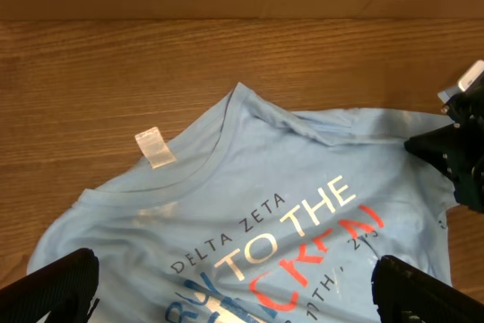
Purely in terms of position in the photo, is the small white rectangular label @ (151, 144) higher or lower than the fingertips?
Higher

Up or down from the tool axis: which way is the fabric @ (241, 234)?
Down

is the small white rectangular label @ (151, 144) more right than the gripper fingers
No

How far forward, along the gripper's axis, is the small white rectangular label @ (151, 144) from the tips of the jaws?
About 22.9 centimeters

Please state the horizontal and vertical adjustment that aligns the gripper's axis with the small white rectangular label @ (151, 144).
Left: 9.5 centimeters and down: 5.2 centimeters

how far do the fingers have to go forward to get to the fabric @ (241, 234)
About 18.1 centimeters

